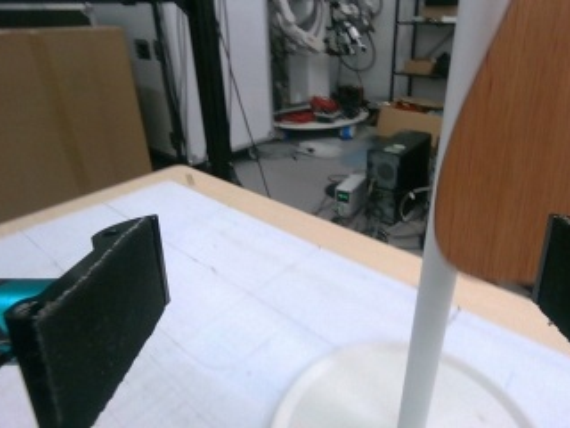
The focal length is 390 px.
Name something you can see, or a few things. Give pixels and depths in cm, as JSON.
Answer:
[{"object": "spatula blade", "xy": [545, 134], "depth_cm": 14.9}, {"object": "pole", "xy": [428, 302], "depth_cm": 20.5}]

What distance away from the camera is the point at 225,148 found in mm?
1595

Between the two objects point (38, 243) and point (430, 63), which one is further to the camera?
point (430, 63)

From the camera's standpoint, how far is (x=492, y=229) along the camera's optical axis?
0.167 meters

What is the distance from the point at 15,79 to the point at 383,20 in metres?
2.575

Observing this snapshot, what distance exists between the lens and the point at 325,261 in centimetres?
50.4

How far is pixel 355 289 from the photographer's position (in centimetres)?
44.9

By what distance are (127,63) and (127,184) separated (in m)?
1.306

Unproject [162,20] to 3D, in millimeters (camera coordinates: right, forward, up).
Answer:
(-448, 1451, 715)

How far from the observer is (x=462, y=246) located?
0.569ft

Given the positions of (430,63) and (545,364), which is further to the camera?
(430,63)

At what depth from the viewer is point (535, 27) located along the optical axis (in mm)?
135

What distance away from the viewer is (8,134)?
5.454 ft

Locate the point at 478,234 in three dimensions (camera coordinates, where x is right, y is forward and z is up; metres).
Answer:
(0.087, 0.170, -0.009)

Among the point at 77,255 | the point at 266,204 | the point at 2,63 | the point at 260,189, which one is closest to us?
the point at 77,255

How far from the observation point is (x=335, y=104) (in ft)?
9.789

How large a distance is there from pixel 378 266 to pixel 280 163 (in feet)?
6.973

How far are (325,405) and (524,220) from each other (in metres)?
0.221
